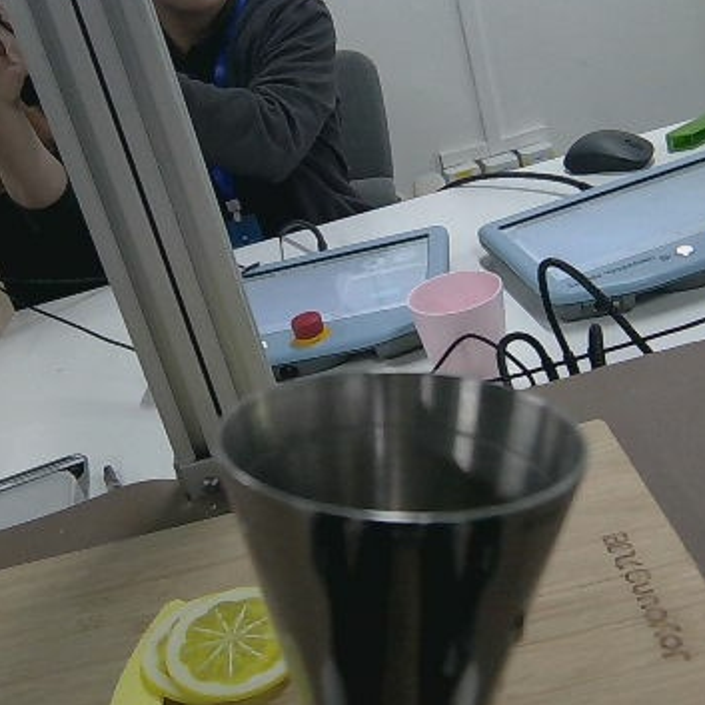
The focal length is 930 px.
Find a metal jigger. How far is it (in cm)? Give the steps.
Pixel: (428, 606)
Edges: (252, 557), (546, 557)
Size in pixels = 546 − 252 = 294 px
True size ≈ 3.5 cm
Depth = focal length × true size ÷ size in pixels = 930 × 3.5 ÷ 294 = 11.1 cm
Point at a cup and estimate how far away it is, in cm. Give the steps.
Pixel: (460, 302)
Edges: (416, 325), (504, 325)
Size in pixels = 504 − 416 = 88 px
True size ≈ 6.7 cm
Depth = focal length × true size ÷ size in pixels = 930 × 6.7 ÷ 88 = 70.8 cm
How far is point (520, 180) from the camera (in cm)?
115.5
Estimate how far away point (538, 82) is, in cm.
242.2
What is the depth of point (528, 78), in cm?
241.6
